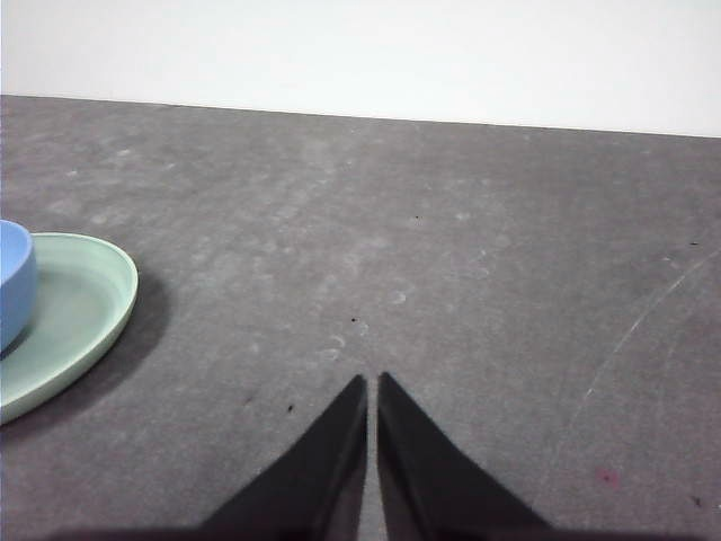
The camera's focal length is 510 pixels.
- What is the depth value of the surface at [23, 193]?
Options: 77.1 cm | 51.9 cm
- 51.9 cm
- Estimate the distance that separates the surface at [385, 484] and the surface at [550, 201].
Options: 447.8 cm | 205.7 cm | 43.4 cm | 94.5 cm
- 43.4 cm
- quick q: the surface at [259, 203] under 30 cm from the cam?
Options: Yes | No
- No
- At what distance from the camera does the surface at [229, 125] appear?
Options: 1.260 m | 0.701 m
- 0.701 m
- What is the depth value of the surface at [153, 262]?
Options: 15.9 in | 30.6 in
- 15.9 in
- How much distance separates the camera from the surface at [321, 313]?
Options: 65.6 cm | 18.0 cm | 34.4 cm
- 34.4 cm
